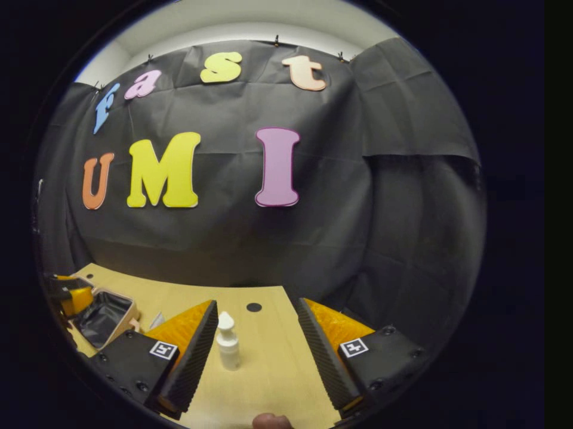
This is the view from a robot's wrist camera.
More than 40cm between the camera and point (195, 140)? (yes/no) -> Yes.
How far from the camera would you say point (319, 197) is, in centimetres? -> 78.9cm.
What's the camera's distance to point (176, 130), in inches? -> 24.4in.
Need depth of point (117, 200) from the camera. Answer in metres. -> 0.634m.
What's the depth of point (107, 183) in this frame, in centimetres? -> 59.7cm.
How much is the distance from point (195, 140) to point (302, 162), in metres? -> 0.422m.
